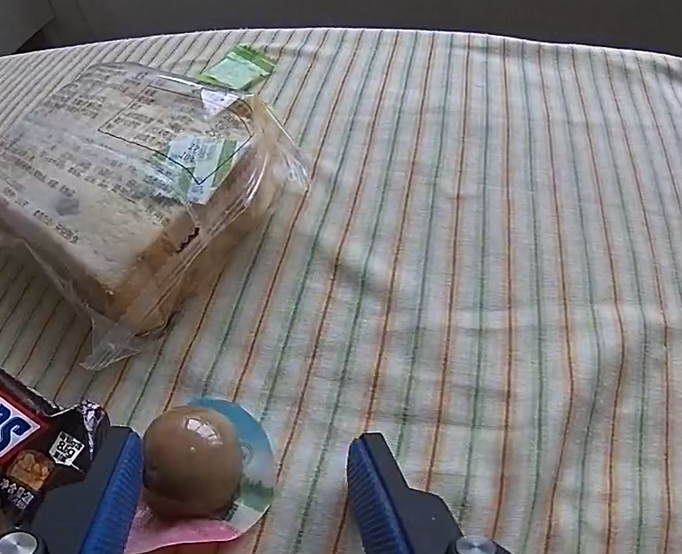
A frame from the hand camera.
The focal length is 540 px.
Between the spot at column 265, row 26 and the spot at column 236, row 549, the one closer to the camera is the spot at column 236, row 549.
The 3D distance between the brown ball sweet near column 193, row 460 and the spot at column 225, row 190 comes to 8 centimeters.
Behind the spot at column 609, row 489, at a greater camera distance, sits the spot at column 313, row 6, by 51 centimeters.
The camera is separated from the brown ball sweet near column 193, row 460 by 12 centimeters.
